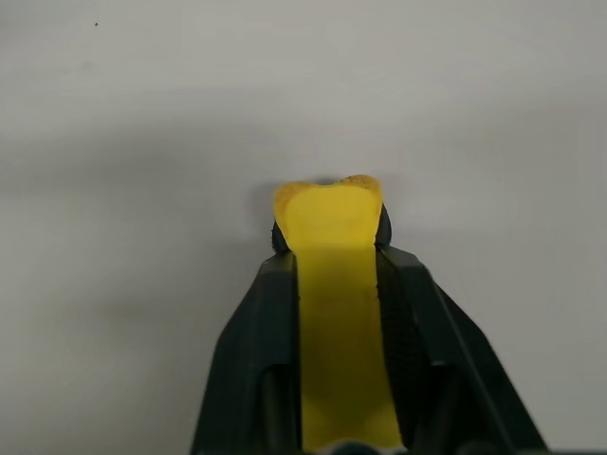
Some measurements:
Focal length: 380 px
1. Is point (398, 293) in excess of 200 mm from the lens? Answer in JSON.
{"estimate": false}
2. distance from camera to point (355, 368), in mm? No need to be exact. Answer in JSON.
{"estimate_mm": 83}
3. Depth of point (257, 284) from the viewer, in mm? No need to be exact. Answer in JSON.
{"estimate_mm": 76}
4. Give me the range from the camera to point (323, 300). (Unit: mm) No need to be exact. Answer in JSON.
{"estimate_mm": 88}
